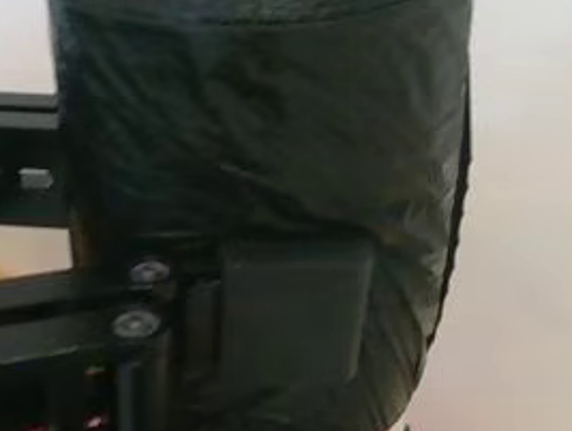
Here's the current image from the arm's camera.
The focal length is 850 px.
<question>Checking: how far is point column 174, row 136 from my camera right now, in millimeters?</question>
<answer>around 91 millimeters</answer>
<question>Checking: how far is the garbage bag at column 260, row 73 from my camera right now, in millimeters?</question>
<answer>around 85 millimeters</answer>
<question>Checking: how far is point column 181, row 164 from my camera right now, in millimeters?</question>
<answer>around 92 millimeters</answer>
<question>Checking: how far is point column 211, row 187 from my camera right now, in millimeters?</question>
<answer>around 93 millimeters</answer>
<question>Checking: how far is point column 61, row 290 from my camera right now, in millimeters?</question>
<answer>around 106 millimeters</answer>
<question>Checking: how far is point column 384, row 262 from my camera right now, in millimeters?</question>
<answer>around 102 millimeters</answer>
